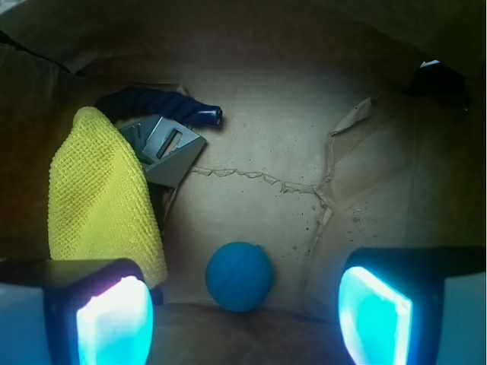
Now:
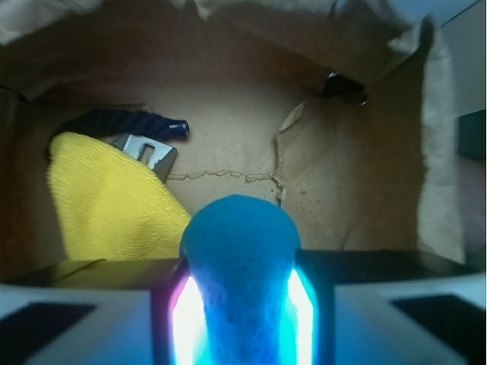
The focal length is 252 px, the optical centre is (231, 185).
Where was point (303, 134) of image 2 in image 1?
[369, 141]
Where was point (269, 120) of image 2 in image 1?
[326, 118]
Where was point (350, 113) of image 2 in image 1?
[445, 122]
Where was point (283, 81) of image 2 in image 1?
[352, 68]
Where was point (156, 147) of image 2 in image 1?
[183, 133]
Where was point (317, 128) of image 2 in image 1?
[392, 136]
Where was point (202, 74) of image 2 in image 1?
[249, 54]
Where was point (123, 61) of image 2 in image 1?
[161, 35]
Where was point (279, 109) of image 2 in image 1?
[342, 106]
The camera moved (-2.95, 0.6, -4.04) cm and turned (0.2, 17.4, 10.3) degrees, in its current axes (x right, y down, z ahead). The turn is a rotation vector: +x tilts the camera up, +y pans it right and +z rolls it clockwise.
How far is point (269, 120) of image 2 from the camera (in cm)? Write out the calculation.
Same point in image 1: (326, 118)
Lens distortion: small
Without the rotation = (326, 118) rotated by (-0.2, -17.4, -10.3) degrees = (233, 114)
Shift in x = 233 - 269 = -36 px
Pixels from centre = 233 - 231 = 2 px
Depth = (focal length * move right - pixels from centre * move ahead) / shift = (252 * (-2.95) - 2 * (-4.04)) / (-36) = (-743.4 - (-8.08)) / (-36) = -735.32 / (-36) = 20.4 cm
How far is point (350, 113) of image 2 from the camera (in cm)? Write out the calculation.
Same point in image 1: (445, 122)
Lens distortion: too large to triangulate
Depth by eye ≈ 20.4 cm
